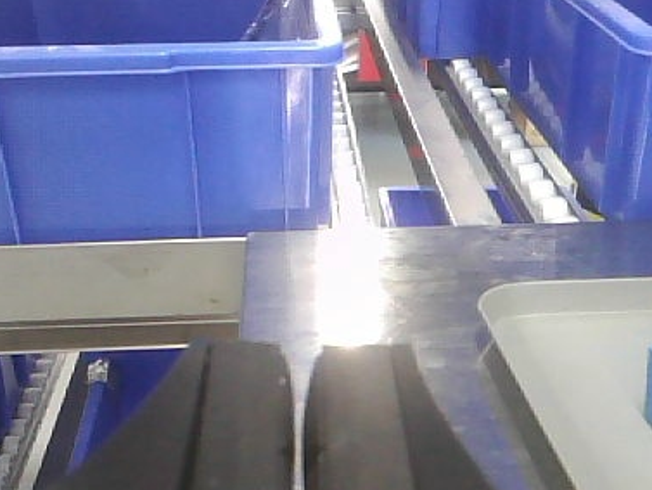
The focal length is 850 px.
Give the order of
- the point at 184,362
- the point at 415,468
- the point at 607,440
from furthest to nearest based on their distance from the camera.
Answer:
the point at 607,440
the point at 184,362
the point at 415,468

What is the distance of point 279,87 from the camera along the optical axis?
0.580 metres

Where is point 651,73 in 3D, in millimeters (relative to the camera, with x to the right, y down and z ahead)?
(222, -118, 599)

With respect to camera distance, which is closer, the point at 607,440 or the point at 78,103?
the point at 607,440

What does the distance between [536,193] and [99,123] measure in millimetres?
384

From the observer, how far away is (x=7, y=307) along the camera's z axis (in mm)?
639

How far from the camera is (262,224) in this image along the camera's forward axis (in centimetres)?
63.8

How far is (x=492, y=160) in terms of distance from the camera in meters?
0.852

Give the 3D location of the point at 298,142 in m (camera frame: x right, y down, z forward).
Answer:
(-0.020, -0.073, 0.609)

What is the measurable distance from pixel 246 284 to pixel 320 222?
13.4 cm

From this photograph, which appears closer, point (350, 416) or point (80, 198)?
point (350, 416)

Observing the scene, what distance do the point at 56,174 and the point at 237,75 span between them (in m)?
0.151

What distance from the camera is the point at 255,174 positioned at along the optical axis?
615mm

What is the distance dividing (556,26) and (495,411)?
1.574 ft

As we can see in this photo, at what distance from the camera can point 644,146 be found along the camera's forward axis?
62.7 centimetres

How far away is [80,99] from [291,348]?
240 mm

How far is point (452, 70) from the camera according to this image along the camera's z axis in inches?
42.24

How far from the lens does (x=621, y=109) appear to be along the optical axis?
63.8cm

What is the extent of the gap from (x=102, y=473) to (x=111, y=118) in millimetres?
524

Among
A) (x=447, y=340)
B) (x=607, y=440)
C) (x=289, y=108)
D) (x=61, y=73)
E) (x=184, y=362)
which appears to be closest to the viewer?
(x=184, y=362)

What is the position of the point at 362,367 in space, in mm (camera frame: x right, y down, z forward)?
(5, 16, 110)

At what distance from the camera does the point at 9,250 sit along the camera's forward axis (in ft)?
2.016

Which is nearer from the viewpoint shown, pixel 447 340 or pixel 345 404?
pixel 345 404
